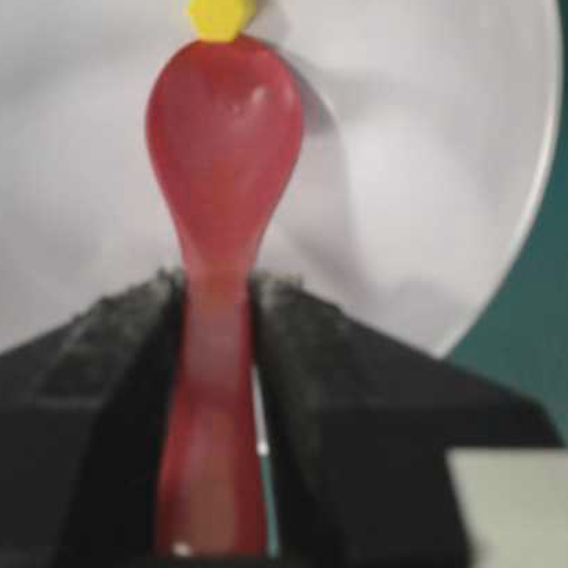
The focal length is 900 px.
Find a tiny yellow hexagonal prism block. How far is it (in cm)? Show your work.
Pixel: (222, 11)
Edge pixels: (188, 10), (255, 10)
Size in pixels = 255 − 188 = 67 px
Physical size ≈ 1.6 cm
Depth = focal length × physical size ÷ size in pixels = 900 × 1.6 ÷ 67 = 21.5 cm
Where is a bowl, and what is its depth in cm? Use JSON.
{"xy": [0, 222], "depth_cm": 21.4}
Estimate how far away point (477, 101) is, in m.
0.182
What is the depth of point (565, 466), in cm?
7.8
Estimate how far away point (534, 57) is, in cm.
16.5
